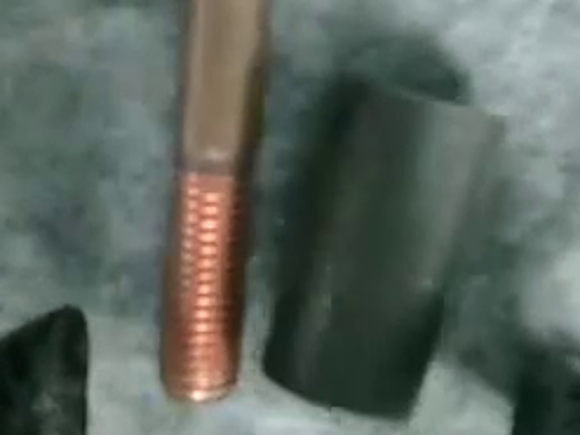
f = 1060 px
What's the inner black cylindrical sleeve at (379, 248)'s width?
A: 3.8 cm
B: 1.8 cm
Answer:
B: 1.8 cm
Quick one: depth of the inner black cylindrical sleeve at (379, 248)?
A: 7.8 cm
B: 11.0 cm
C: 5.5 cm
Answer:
B: 11.0 cm
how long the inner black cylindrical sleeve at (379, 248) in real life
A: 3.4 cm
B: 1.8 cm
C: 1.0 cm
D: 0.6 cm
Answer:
A: 3.4 cm
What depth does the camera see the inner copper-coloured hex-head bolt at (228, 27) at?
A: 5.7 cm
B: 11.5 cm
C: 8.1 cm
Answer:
B: 11.5 cm
